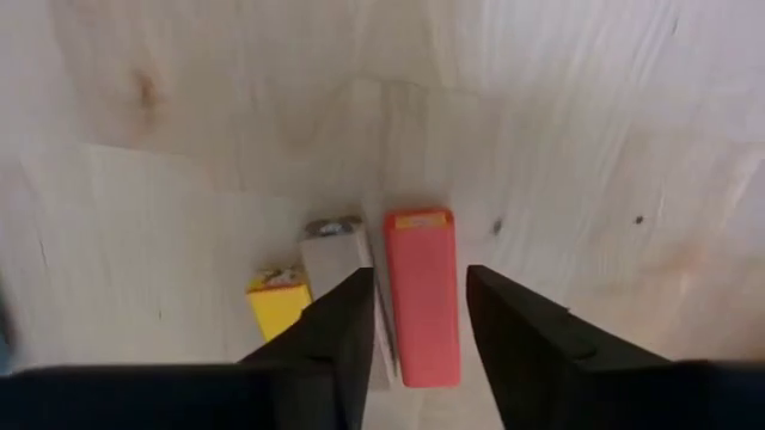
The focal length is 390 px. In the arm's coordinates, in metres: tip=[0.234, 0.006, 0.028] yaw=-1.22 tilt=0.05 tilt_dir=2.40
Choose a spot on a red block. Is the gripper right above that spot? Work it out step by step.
Red block: pixel (418, 228)
Spot straight below the gripper: (419, 245)
Gap right in the image ≈ 0.000 m
Gap up in the image ≈ 0.005 m
Image right, in the arm's axes = (cos(yaw), sin(yaw)) = (cos(-1.22), sin(-1.22)) = (0.344, -0.939)
Image up, in the arm's axes = (-sin(yaw), cos(yaw)) = (0.939, 0.344)
Move = gap right × image right + gap up × image up = 0.000 × (0.344, -0.939) + 0.005 × (0.939, 0.344) = (0.005, 0.002) m
New position = tip + move = (0.234, 0.006) + (0.005, 0.002) = (0.239, 0.008) m
Length of the move = √(0.005² + 0.002²) = 0.005 m
Lined up (within 0.02 m)? 0.005 < 0.02, so yes
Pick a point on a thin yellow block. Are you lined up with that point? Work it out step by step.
Thin yellow block: pixel (277, 293)
Spot straight below the gripper: (419, 245)
Gap right in the image ≈ -0.051 m
Gap up in the image ≈ -0.020 m
Image right, in the arm's axes = (cos(yaw), sin(yaw)) = (cos(-1.22), sin(-1.22)) = (0.344, -0.939)
Image up, in the arm's axes = (-sin(yaw), cos(yaw)) = (0.939, 0.344)
Move = gap right × image right + gap up × image up = -0.051 × (0.344, -0.939) + (-0.020) × (0.939, 0.344) = (-0.036, 0.041) m
New position = tip + move = (0.234, 0.006) + (-0.036, 0.041) = (0.198, 0.047) m
Length of the move = √((-0.036)² + 0.041²) = 0.055 m
Lined up (within 0.02 m)? 0.055 ≥ 0.02, so no
